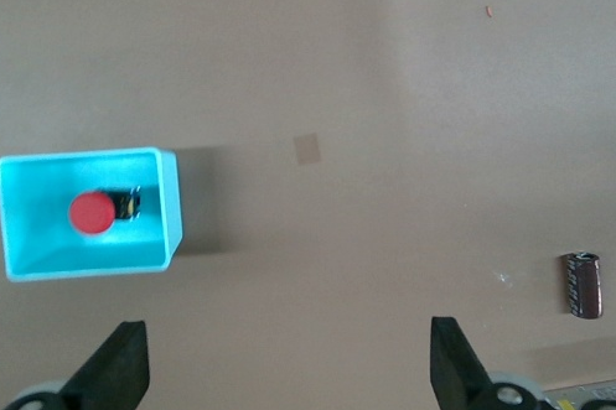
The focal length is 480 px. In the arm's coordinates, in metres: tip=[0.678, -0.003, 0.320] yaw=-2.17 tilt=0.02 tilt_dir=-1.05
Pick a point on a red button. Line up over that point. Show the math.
Red button: at (91, 212)
Going straight down, the gripper lands at: (310, 187)
Gap right in the picture ≈ -0.187 m
Gap up in the picture ≈ -0.005 m
Picture right, in the arm's axes = (cos(yaw), sin(yaw)) = (cos(-2.17), sin(-2.17)) = (-0.564, -0.826)
Picture up, in the arm's axes = (-sin(yaw), cos(yaw)) = (0.826, -0.564)
Move = gap right × picture right + gap up × picture up = -0.187 × (-0.564, -0.826) + (-0.005) × (0.826, -0.564) = (0.101, 0.157) m
Goal = tip + move = (0.678, -0.003) + (0.101, 0.157) = (0.779, 0.154) m
Length of the move = √(0.101² + 0.157²) = 0.187 m
Already lined up (within 0.02 m)? 0.187 ≥ 0.02, so no
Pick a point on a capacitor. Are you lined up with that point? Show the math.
Capacitor: at (584, 289)
Going straight down, the gripper lands at: (310, 187)
Gap right in the picture ≈ 0.274 m
Gap up in the picture ≈ -0.106 m
Picture right, in the arm's axes = (cos(yaw), sin(yaw)) = (cos(-2.17), sin(-2.17)) = (-0.564, -0.826)
Picture up, in the arm's axes = (-sin(yaw), cos(yaw)) = (0.826, -0.564)
Move = gap right × picture right + gap up × picture up = 0.274 × (-0.564, -0.826) + (-0.106) × (0.826, -0.564) = (-0.242, -0.167) m
Goal = tip + move = (0.678, -0.003) + (-0.242, -0.167) = (0.436, -0.170) m
Length of the move = √((-0.242)² + (-0.167)²) = 0.294 m
Lined up (within 0.02 m)? 0.294 ≥ 0.02, so no
